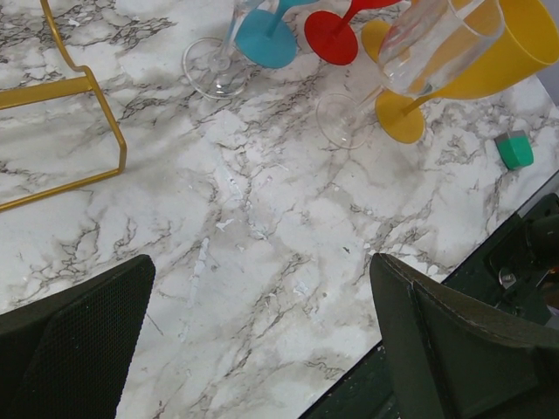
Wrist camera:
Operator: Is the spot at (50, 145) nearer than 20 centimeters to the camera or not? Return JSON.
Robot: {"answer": false}
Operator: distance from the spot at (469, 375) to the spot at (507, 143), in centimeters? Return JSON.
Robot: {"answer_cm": 54.5}
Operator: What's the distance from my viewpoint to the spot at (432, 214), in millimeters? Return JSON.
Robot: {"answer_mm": 448}
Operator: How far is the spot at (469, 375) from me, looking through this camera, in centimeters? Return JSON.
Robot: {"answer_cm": 7.4}
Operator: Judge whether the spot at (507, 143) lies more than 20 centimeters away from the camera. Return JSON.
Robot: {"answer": true}
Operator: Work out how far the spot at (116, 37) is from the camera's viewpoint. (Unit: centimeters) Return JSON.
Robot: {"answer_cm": 34.8}
